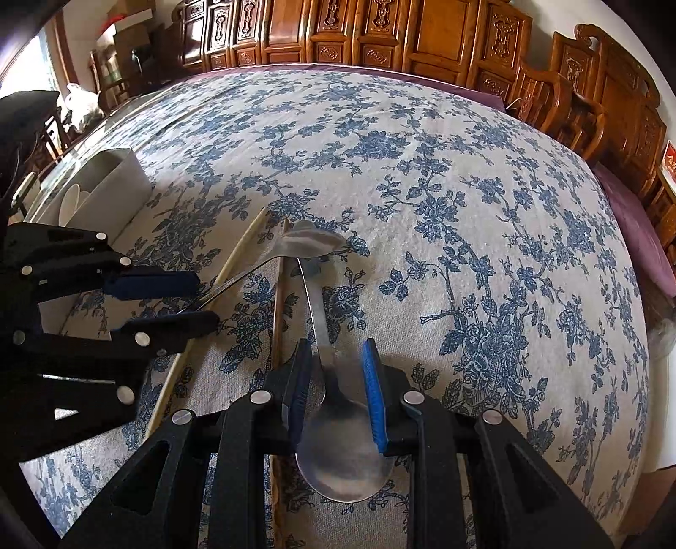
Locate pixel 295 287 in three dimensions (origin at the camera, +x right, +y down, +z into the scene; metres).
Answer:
(-0.023, 0.002, 0.148)

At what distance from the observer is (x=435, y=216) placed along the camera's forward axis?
17.5cm

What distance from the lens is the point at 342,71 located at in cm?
72.0

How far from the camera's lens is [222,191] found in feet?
0.637

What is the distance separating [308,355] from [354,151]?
7.50 inches

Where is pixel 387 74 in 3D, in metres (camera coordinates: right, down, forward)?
(0.183, -0.763, 0.701)

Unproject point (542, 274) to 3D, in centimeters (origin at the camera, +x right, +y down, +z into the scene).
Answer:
(15.4, -0.8, 15.1)

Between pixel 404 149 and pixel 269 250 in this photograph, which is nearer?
pixel 269 250

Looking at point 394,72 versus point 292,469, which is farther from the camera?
point 394,72

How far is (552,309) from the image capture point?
13.7 centimetres

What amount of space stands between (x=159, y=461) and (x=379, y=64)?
121.7cm

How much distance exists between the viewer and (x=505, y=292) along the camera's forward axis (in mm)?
145

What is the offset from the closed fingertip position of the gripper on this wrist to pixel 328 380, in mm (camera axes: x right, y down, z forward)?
(-5, 10, -8)

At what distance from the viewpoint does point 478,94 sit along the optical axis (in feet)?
2.114

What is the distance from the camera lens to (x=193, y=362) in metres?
0.125

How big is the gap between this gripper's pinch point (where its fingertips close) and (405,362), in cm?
3.5

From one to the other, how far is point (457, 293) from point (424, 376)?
0.180ft

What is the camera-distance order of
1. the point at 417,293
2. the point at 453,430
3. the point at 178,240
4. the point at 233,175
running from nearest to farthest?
the point at 453,430, the point at 417,293, the point at 178,240, the point at 233,175

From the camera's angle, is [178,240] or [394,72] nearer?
[178,240]

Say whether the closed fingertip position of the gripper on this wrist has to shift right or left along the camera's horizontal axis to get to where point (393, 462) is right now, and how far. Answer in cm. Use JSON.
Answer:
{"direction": "right", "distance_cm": 2.5}

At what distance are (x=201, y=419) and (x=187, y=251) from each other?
0.433 feet

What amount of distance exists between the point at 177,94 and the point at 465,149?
64.8cm

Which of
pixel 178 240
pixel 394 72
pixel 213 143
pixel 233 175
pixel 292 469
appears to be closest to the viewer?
pixel 292 469

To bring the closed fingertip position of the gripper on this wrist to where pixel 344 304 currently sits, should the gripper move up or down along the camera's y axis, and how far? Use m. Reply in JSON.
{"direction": "up", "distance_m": 0.026}

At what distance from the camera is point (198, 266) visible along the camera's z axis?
157mm

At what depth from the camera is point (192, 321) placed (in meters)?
0.117

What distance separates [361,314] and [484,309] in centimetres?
7.6
